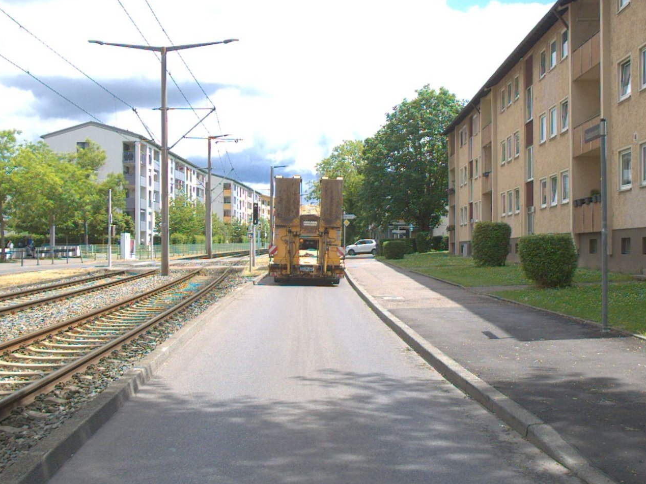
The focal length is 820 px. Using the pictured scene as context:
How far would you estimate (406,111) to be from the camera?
70154 millimetres

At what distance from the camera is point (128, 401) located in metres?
7.36

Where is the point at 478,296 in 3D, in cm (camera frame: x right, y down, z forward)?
(367, 123, 1952)

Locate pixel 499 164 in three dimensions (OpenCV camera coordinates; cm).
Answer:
(1004, -419, 4686)

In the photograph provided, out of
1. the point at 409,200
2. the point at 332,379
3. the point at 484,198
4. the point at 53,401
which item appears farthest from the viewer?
the point at 409,200

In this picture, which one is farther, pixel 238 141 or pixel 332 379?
pixel 238 141

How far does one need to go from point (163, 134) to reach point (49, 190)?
20469 mm

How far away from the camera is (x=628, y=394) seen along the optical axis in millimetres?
7365

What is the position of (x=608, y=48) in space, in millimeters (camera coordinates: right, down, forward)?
(9528, -6189, 27566)

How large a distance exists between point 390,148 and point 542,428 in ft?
219

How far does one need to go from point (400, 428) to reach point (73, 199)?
177 feet

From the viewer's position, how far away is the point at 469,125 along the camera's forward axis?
57789 mm

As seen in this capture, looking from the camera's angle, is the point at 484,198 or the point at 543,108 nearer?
the point at 543,108

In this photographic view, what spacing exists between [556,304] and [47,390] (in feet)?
33.6

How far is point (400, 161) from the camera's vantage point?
6833 cm

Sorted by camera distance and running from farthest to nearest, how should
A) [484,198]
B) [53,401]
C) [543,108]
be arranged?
1. [484,198]
2. [543,108]
3. [53,401]

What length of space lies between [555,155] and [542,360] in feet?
87.4

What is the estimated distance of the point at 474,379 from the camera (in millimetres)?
8460

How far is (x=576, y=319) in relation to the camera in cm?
1354

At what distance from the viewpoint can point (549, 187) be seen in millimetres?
35806

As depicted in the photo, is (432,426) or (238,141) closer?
(432,426)

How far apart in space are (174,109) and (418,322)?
24.8m

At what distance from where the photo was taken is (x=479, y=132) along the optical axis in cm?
5111
